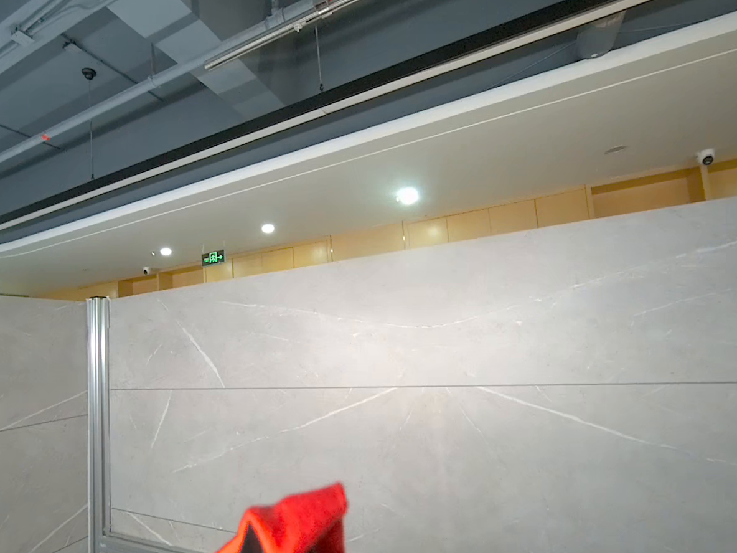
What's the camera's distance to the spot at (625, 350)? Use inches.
Roughly 23.5 in from the viewpoint.
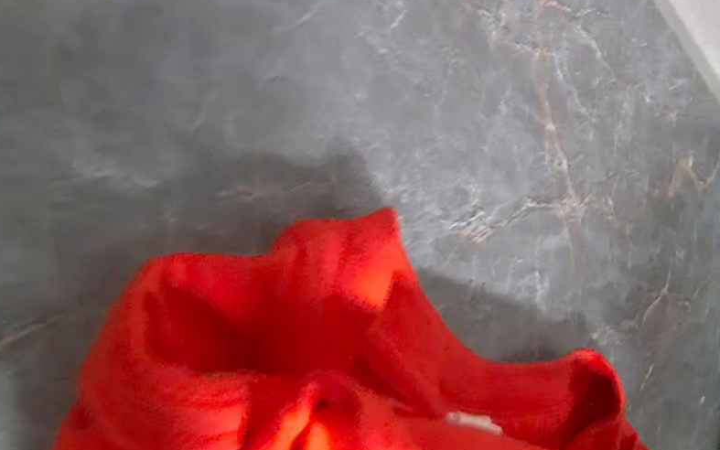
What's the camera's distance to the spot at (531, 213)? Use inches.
Roughly 8.6 in from the viewpoint.
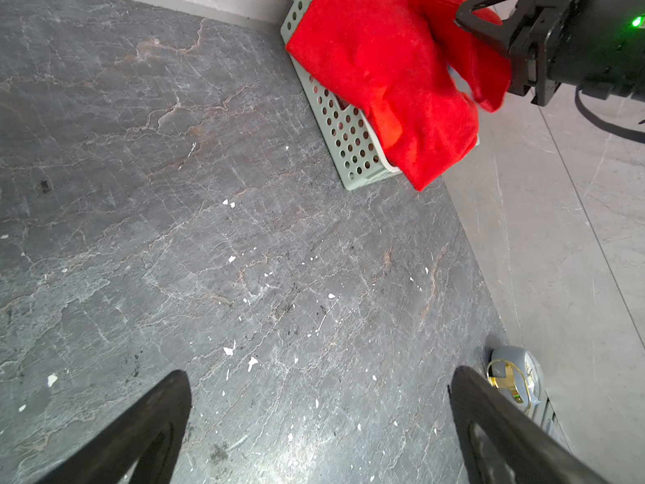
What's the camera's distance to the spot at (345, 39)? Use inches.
Roughly 12.2 in from the viewpoint.
